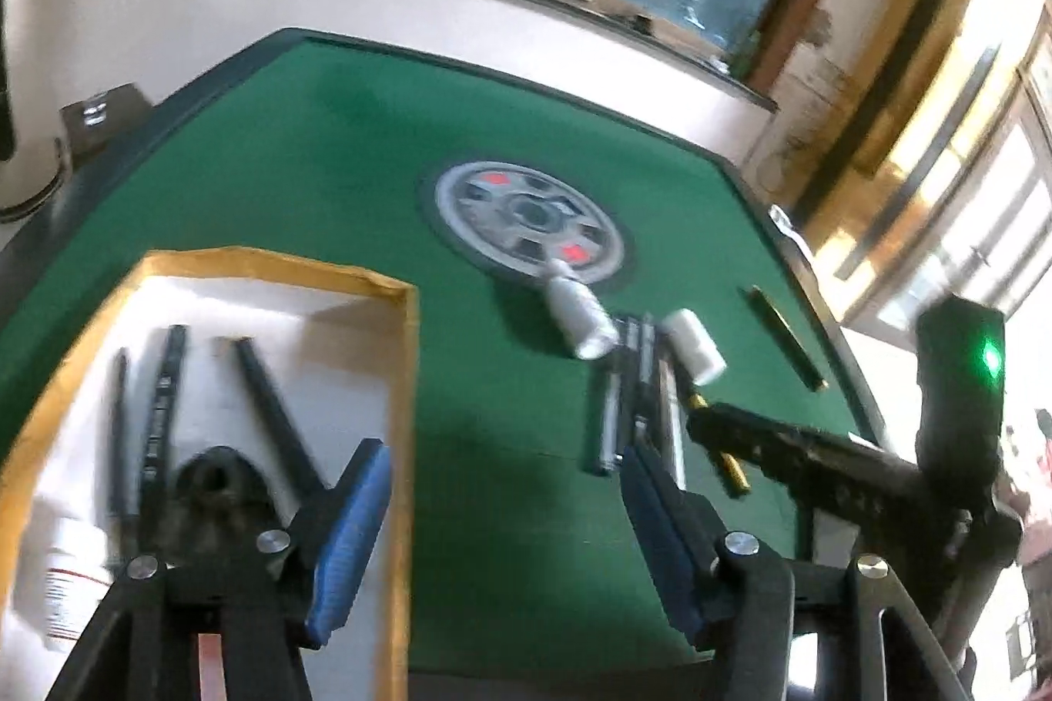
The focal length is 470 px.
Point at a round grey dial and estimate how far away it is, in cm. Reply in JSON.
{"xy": [529, 221], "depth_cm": 44.9}
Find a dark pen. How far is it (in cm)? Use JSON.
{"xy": [787, 337], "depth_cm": 46.4}
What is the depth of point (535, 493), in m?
0.259
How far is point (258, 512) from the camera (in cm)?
17.6
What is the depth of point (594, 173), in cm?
57.8
